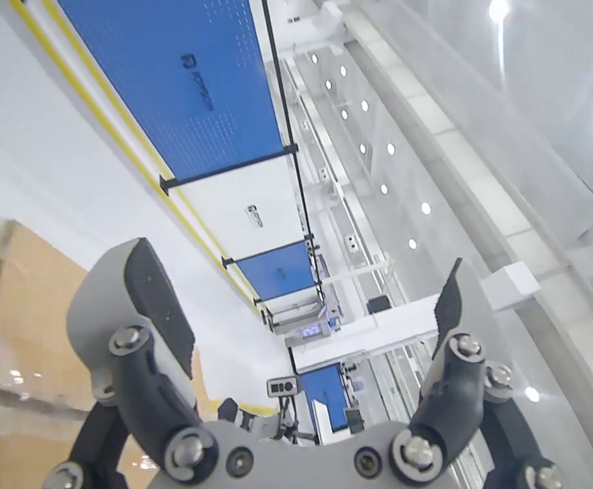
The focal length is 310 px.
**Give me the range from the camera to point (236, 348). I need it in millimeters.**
3369

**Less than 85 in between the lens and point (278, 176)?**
No.

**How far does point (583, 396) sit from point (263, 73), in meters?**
6.080

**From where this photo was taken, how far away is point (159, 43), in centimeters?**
173.8

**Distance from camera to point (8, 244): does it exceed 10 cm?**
Yes.

